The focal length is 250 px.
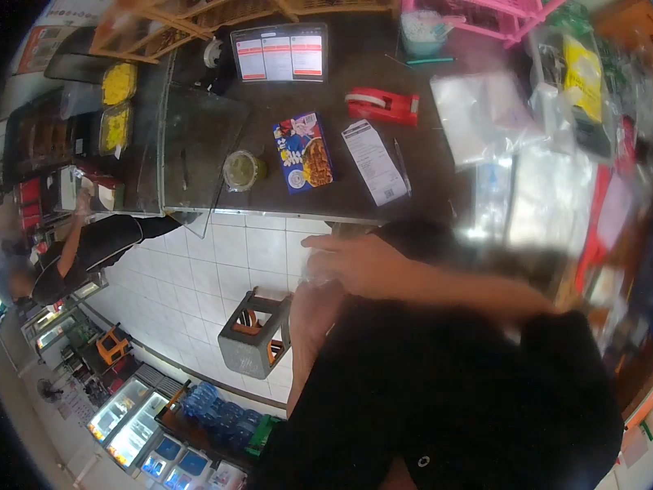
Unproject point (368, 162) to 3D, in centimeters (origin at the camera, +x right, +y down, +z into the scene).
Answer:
(9.5, -19.3, 56.0)

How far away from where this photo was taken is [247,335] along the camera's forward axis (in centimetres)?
137.4

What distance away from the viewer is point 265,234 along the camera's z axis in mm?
1634

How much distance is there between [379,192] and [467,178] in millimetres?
221

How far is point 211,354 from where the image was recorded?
6.735ft

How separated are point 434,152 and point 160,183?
2.853 feet

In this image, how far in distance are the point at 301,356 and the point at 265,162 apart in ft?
1.614

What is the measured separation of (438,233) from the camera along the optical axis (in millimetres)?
577

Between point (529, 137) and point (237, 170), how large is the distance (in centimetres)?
69.0

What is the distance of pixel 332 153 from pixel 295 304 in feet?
1.201

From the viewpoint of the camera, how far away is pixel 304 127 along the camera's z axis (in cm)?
53.2

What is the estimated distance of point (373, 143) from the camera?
0.554 metres

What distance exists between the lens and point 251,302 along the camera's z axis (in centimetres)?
174.4

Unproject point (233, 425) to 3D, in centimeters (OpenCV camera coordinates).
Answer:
(-105.8, 192.3, 205.9)

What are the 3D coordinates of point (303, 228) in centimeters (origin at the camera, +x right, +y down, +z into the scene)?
(-14.4, -10.6, 160.2)

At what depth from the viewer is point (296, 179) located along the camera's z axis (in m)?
0.569

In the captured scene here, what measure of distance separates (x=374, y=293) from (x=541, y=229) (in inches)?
20.62

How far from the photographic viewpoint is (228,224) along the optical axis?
1.652 metres
